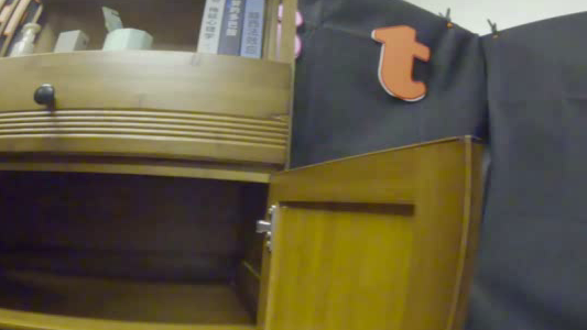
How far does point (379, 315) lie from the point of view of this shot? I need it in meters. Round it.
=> 0.17 meters.
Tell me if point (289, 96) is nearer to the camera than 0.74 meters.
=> Yes
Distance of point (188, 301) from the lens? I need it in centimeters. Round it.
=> Point (188, 301) sits about 46 centimeters away.
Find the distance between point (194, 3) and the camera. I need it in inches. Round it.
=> It's about 29 inches away.
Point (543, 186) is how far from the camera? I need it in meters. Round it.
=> It's roughly 0.72 meters from the lens.
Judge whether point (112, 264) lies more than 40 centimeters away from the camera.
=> Yes
